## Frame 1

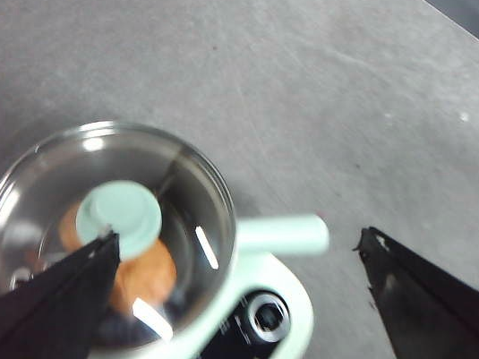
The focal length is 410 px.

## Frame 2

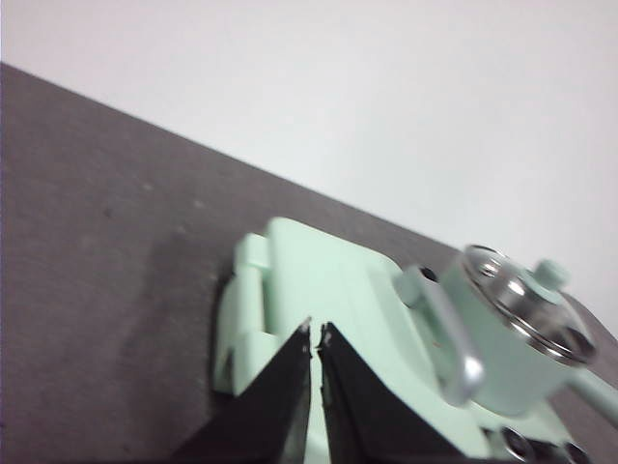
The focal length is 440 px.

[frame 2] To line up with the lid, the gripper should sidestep right.
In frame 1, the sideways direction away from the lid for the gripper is right.
